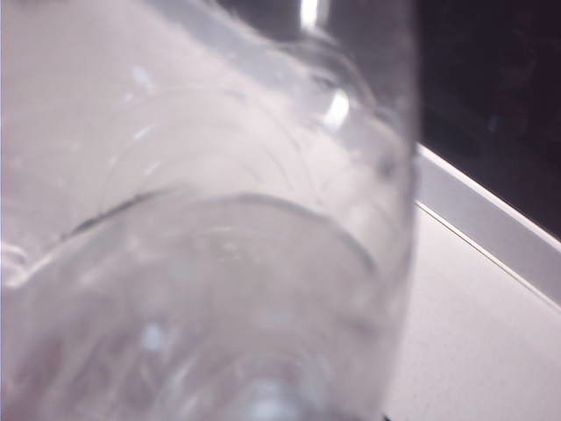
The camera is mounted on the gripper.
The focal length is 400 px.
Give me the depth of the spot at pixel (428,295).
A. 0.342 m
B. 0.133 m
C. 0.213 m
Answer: A.
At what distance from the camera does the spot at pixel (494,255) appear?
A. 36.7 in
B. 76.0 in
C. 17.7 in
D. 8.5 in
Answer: C.
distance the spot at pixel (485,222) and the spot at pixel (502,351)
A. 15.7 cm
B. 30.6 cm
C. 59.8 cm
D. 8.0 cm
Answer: A.
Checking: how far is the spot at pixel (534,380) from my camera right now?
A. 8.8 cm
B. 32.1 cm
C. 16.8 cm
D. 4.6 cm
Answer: B.
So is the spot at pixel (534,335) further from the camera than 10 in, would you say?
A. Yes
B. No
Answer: A.
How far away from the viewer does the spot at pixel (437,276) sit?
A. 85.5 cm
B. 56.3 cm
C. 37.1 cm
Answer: C.
